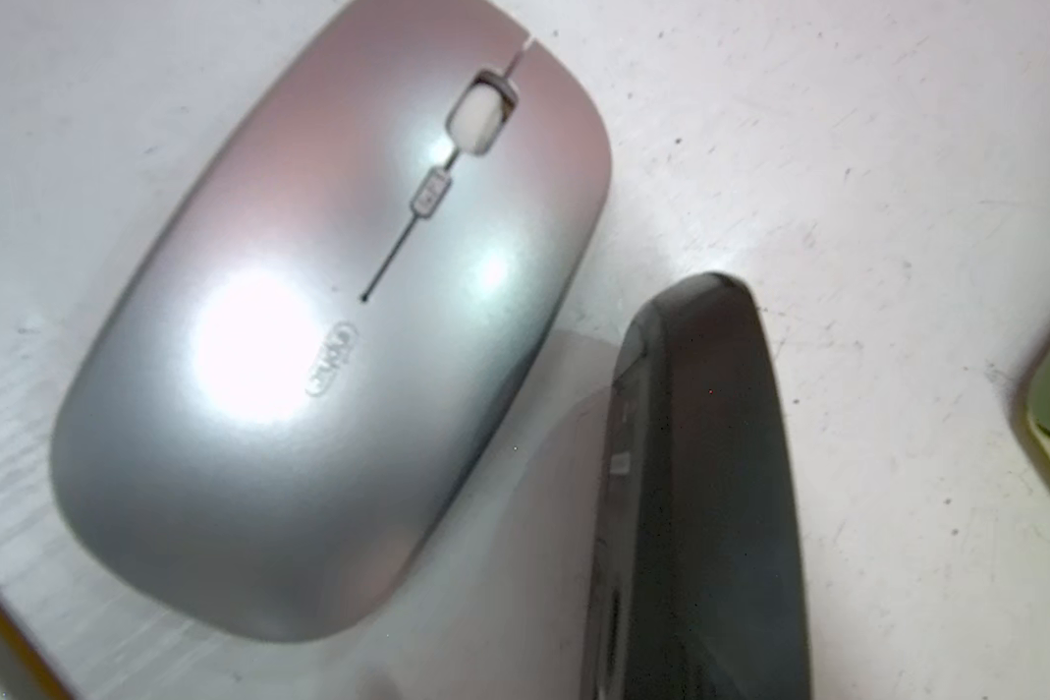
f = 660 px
> How big is the silver mouse located at (x=337, y=312) along its longest side?
(A) 0.7 inches (B) 4.0 inches (C) 2.2 inches (D) 1.3 inches
(B) 4.0 inches
> Please estimate how far the silver mouse located at (x=337, y=312) lies from the black mouse located at (x=695, y=615).
(A) 0.7 inches (B) 2.5 inches (C) 1.3 inches
(B) 2.5 inches
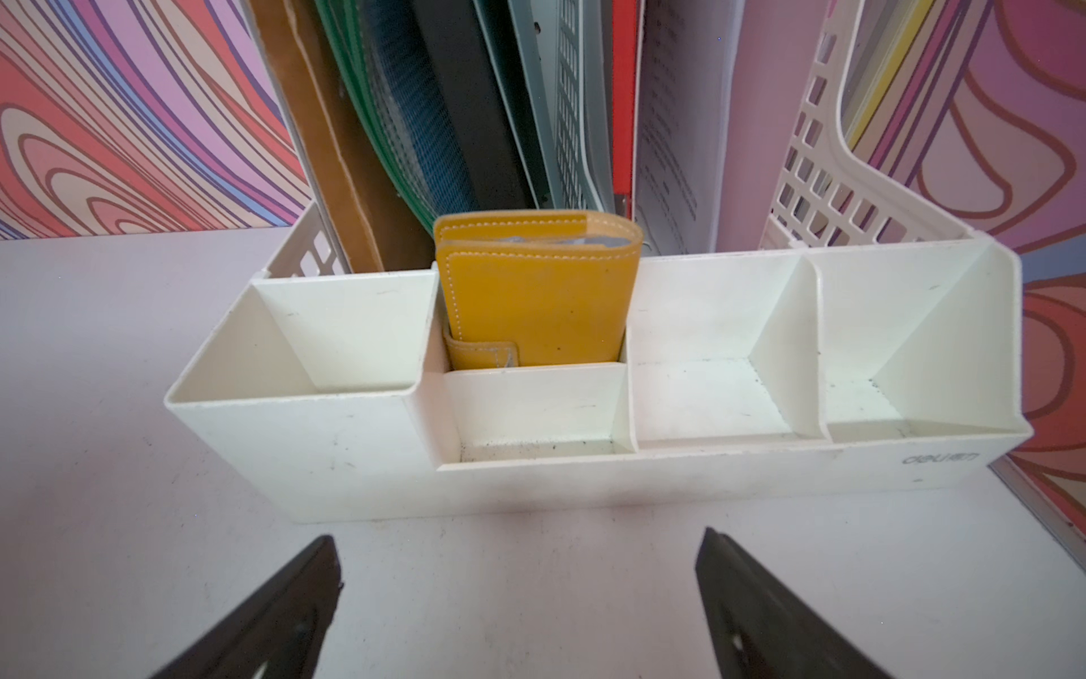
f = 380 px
> Please estimate how far the white desk organiser located at (x=352, y=459) lies from the yellow wallet located at (x=538, y=295).
(A) 5.3 inches (B) 1.5 inches (C) 2.3 inches (D) 3.5 inches
(D) 3.5 inches
